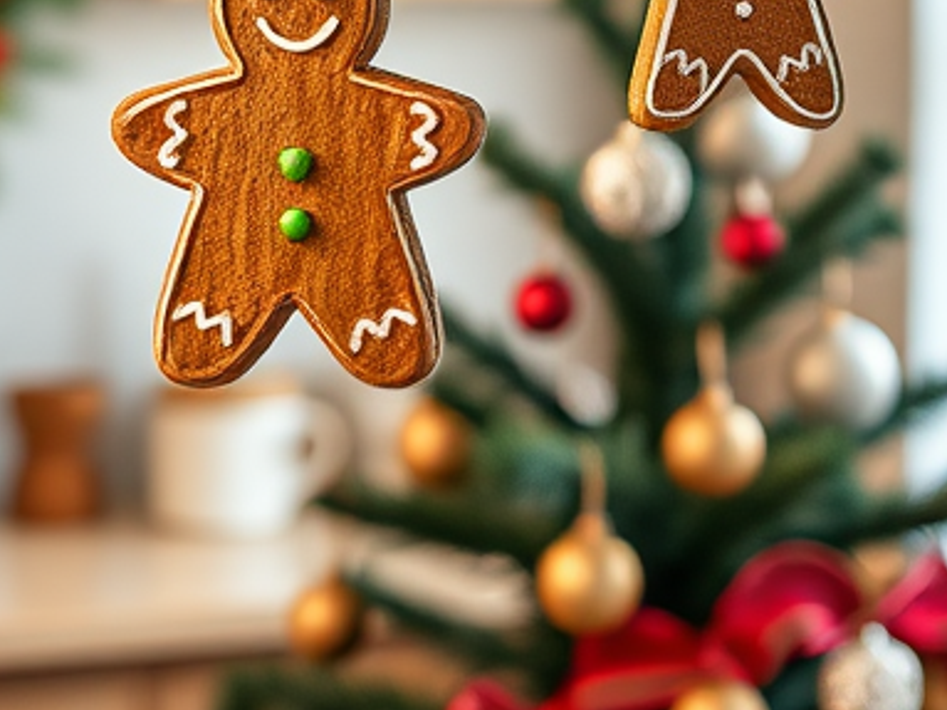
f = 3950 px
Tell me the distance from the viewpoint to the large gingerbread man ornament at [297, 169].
89 cm
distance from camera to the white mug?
237 cm
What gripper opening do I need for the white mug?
9 cm
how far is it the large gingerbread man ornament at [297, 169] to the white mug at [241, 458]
150 cm
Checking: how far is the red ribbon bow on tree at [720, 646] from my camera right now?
146 cm
